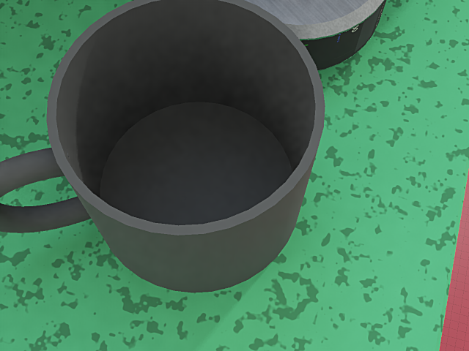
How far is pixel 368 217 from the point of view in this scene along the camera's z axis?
0.885 feet

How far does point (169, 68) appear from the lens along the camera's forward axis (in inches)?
10.15

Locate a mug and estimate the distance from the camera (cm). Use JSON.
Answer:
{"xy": [179, 140], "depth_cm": 27.9}

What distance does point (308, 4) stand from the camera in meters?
0.265

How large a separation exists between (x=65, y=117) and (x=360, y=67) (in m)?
0.144

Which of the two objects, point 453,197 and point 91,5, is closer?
point 453,197

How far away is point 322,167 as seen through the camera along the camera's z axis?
27.8cm

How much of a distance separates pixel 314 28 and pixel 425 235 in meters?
0.096

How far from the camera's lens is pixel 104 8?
0.310 metres

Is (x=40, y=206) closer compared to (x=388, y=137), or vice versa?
(x=40, y=206)

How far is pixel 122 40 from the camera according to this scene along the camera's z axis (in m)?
0.228

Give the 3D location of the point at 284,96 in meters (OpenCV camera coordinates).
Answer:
(0.019, -0.030, 0.244)

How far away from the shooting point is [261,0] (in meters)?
0.266

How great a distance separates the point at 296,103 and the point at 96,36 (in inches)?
2.90

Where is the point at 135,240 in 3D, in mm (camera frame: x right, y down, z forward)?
(-31, 20, 202)

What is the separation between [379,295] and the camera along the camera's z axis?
25.7cm

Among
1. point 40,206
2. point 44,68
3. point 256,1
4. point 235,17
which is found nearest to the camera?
point 235,17

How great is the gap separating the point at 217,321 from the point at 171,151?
74 mm
